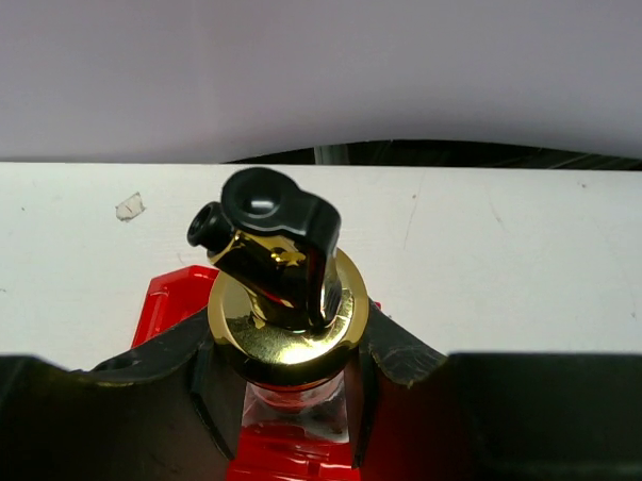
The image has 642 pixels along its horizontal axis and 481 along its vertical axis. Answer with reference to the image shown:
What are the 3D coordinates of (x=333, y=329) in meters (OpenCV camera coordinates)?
(0.003, 0.022, 0.104)

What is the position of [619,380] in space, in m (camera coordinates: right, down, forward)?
(0.023, 0.011, 0.033)

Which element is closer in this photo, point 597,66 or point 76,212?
point 76,212

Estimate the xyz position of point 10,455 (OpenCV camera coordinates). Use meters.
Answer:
(-0.027, 0.019, 0.035)

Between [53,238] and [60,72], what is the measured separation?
14.0 cm

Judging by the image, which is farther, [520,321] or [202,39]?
[520,321]

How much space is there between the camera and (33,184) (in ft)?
1.250

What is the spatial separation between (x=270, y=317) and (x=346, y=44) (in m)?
0.315

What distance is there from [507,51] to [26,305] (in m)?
0.471

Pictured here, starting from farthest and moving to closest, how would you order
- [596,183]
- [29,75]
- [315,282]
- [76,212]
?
1. [596,183]
2. [76,212]
3. [29,75]
4. [315,282]

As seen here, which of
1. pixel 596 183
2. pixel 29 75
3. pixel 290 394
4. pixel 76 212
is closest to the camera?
pixel 290 394

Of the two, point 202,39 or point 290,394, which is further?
point 202,39

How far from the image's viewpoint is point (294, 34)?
0.336 m

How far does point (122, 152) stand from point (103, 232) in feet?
0.290

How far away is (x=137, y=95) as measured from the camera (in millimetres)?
359

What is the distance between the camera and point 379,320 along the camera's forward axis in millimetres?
103

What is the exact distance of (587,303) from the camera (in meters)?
0.429

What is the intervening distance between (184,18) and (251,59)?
0.206ft

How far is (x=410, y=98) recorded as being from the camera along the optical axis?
16.73 inches

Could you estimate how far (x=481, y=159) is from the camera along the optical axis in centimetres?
50.8

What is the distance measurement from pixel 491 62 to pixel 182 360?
40.9cm

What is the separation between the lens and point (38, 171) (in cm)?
38.7

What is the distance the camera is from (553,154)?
529 millimetres
